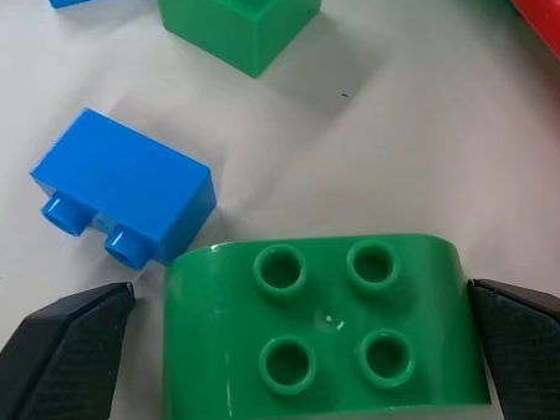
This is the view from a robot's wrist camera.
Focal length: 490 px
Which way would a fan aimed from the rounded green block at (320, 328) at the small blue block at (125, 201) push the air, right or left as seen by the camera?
left
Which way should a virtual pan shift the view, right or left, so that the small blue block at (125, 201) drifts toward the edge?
right
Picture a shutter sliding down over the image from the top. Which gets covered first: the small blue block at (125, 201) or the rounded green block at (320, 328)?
the small blue block
